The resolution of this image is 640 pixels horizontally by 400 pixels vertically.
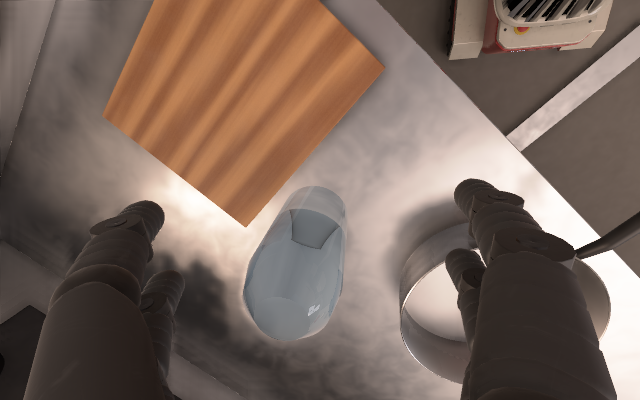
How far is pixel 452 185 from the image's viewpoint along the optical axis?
1.491 ft

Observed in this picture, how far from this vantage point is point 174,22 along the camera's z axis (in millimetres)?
393

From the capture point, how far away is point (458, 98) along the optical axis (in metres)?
0.404

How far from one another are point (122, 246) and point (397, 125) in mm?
408

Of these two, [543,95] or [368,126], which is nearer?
[368,126]

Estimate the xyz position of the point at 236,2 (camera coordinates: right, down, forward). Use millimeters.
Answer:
(-111, -264, 374)

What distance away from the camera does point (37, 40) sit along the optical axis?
1.444ft

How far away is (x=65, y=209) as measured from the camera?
1.897 ft

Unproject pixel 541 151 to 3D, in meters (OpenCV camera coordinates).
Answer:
(0.974, -0.213, 1.231)

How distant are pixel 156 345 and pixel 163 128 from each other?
0.443 metres

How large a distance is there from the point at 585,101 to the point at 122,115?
1578mm

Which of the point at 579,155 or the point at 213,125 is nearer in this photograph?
the point at 213,125

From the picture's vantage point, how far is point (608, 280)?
48.4 centimetres

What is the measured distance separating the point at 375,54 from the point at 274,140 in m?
0.193

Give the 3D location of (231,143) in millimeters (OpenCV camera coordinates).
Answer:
(-143, -91, 452)

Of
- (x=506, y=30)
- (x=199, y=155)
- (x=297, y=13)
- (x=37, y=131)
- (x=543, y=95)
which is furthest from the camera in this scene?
(x=543, y=95)

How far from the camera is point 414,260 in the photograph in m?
0.483

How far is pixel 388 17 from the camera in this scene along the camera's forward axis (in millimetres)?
377

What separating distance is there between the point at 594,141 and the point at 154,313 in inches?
65.46

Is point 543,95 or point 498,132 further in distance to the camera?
point 543,95

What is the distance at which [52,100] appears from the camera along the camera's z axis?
0.487 meters

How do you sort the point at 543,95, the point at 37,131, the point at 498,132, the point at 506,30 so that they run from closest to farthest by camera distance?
the point at 498,132 < the point at 37,131 < the point at 506,30 < the point at 543,95

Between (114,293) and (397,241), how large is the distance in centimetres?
48.4
